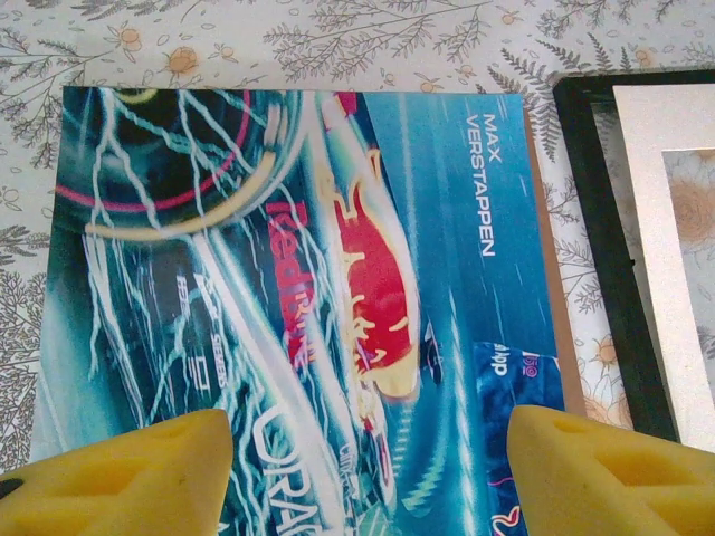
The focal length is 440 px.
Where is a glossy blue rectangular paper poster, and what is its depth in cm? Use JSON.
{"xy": [314, 265], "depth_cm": 26.4}
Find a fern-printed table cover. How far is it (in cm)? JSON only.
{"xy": [365, 45], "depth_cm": 30.2}
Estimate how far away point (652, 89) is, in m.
0.310
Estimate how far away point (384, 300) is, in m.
0.264
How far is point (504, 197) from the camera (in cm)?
28.7
